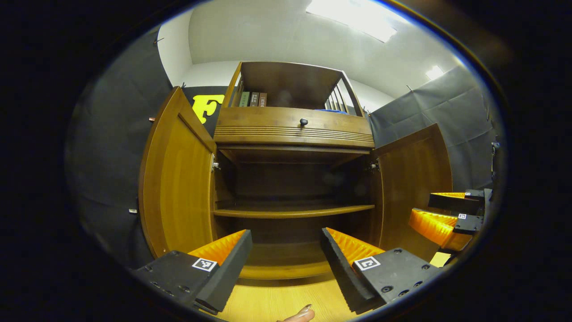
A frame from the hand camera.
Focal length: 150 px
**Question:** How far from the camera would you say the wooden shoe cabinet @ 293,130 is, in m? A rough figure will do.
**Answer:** 0.44

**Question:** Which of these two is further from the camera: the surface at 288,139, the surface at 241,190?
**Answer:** surface at 241,190

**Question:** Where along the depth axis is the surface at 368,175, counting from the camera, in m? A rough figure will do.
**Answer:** 0.48

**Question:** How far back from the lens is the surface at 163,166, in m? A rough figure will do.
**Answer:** 0.14

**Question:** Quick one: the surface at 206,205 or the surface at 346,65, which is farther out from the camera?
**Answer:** surface at 346,65

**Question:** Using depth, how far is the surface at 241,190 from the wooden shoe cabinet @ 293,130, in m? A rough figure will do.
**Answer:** 0.47

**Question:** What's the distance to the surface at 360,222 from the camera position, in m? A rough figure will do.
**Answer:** 0.50

